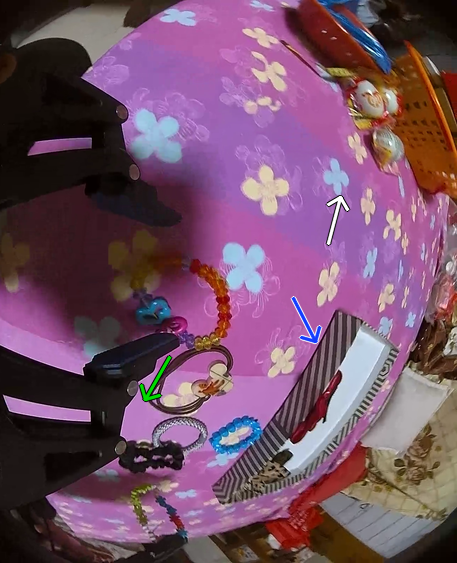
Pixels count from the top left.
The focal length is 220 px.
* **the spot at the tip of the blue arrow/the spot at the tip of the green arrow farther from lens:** spot at the tip of the blue arrow
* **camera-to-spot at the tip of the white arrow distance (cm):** 18.8
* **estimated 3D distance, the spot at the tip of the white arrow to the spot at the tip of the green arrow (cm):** 25.8
